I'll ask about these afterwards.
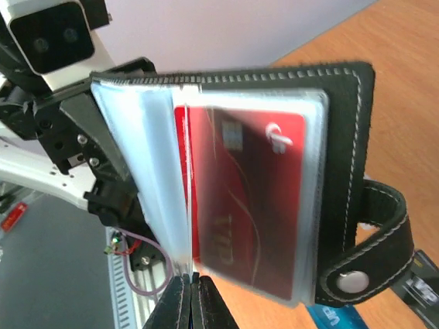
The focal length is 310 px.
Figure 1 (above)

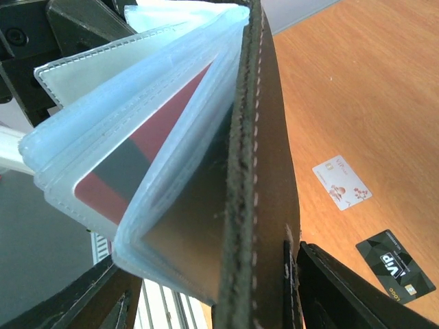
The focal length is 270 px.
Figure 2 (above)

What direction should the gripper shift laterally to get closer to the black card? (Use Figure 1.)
Right.

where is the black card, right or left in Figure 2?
Right.

